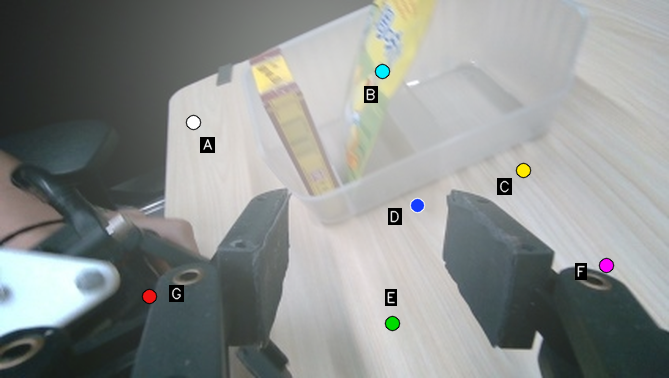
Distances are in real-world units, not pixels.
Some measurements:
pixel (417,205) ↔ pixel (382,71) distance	114mm
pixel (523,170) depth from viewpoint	271mm
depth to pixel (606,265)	215mm
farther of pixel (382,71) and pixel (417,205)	Pixel (417,205)
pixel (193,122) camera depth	439mm
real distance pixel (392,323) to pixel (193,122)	351mm
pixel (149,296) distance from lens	157mm
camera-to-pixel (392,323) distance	228mm
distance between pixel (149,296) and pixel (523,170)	269mm
